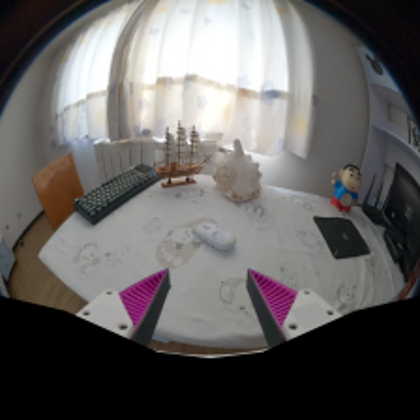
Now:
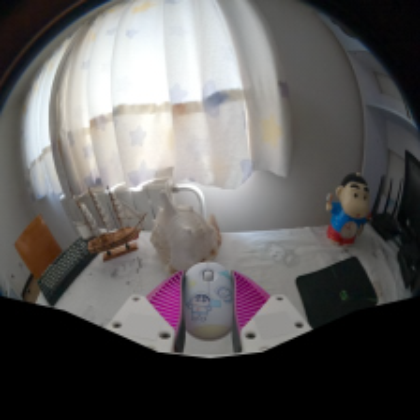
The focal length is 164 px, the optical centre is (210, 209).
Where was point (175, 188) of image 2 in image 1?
[222, 149]
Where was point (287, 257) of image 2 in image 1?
[306, 206]
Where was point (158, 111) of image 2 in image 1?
[220, 89]
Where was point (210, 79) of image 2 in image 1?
[271, 80]
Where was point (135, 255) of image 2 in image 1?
[195, 186]
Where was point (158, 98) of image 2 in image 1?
[223, 79]
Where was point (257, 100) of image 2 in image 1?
[294, 102]
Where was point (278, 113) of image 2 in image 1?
[308, 114]
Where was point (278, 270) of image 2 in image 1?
[301, 210]
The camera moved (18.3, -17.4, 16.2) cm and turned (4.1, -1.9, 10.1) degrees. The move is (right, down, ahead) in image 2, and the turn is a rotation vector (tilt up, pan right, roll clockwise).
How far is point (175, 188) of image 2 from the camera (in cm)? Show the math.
In image 1: (222, 149)
Lens distortion: small
Without the rotation = (222, 149) rotated by (-4.1, 1.9, -10.1) degrees = (218, 160)
Parallax in x = 218 − 175 = 43 px
Pixels from centre = 218 − 210 = 8 px
Depth = (focal length × move right − pixels from centre × move ahead) / parallax = (164 × 18.3 − 8 × 16.2) / 43 = (3001.2 − 129.6) / 43 = 2871.6 / 43 = 66.8 cm
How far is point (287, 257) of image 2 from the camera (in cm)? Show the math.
In image 1: (306, 206)
Lens distortion: too large to triangulate
Depth by eye ≈ 40.1 cm
